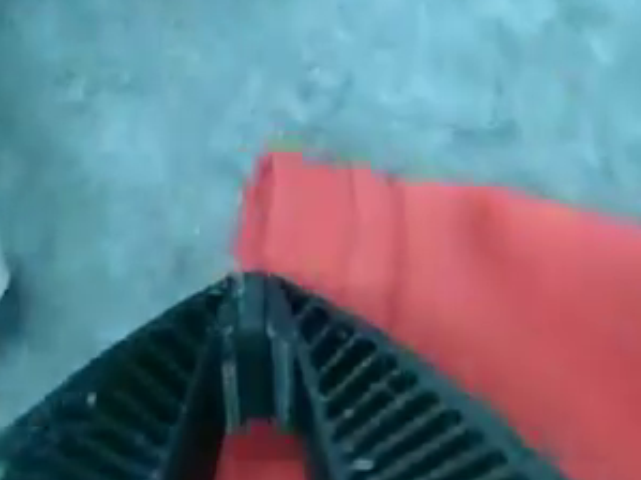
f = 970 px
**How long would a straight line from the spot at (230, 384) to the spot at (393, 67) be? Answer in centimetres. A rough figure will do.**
6 centimeters

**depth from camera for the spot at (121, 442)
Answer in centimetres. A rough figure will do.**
10 centimeters

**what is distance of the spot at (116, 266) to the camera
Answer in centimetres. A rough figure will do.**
14 centimeters

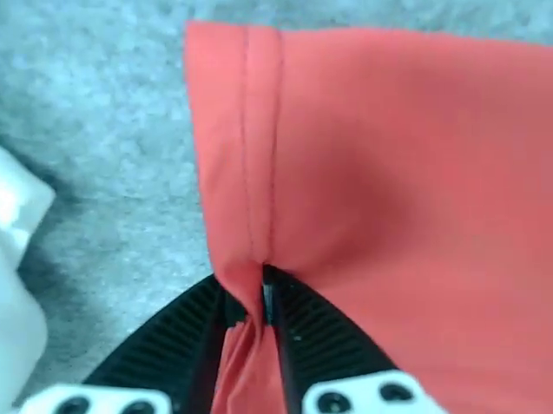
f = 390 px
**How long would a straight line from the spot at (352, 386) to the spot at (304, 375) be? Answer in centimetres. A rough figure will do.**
1 centimeter

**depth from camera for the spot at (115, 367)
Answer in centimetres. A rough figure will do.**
8 centimeters

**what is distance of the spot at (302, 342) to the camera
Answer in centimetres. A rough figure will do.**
9 centimeters

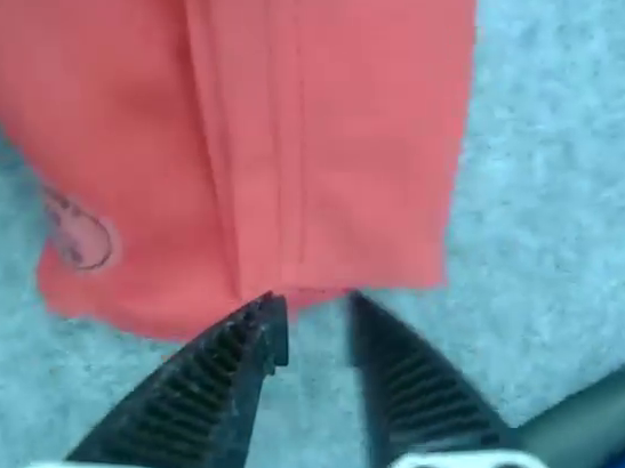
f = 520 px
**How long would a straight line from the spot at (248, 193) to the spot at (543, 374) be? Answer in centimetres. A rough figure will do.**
15 centimeters

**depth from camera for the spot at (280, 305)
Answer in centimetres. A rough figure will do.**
13 centimeters

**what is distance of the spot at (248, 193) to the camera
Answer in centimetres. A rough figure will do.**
12 centimeters

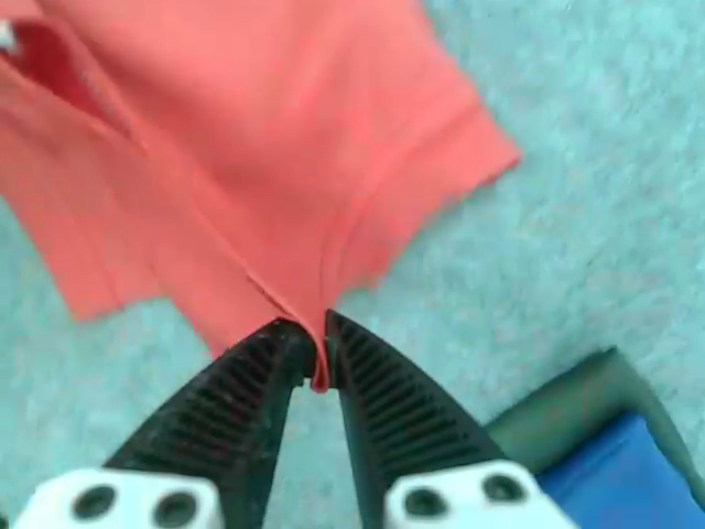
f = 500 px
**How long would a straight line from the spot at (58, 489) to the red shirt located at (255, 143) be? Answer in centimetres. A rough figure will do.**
13 centimeters

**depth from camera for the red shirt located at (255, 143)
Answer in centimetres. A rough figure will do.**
18 centimeters

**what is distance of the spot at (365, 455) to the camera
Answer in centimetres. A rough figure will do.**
9 centimeters

